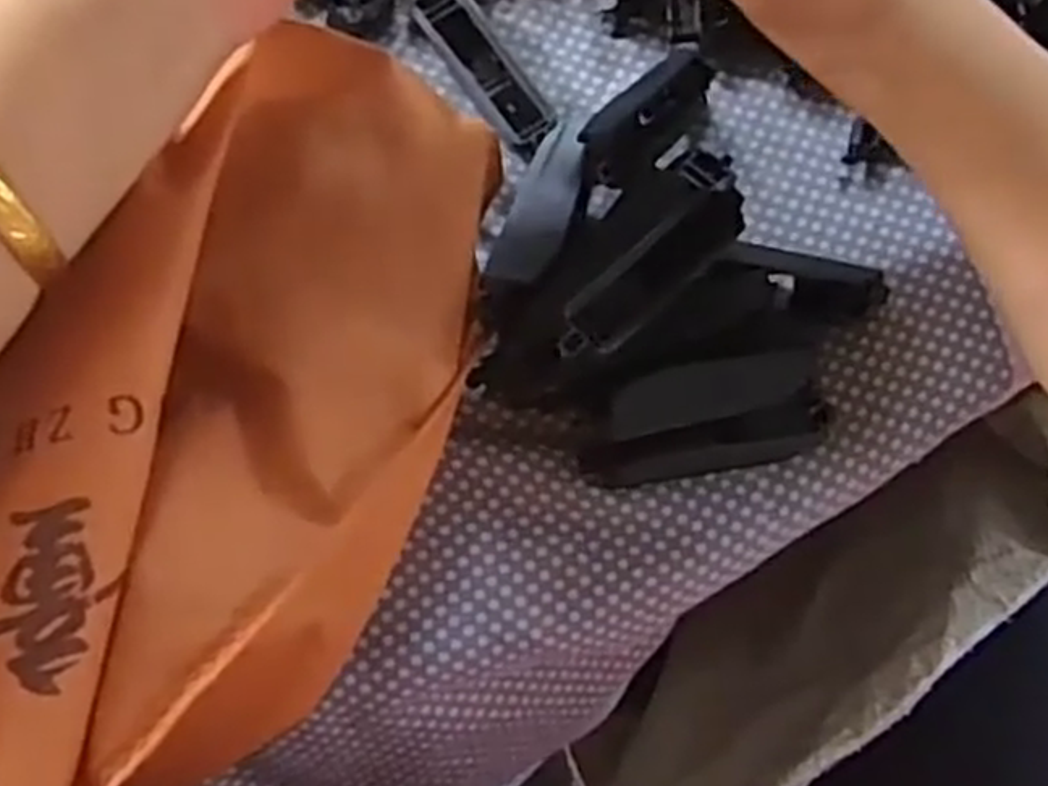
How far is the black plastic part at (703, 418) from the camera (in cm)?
34.5
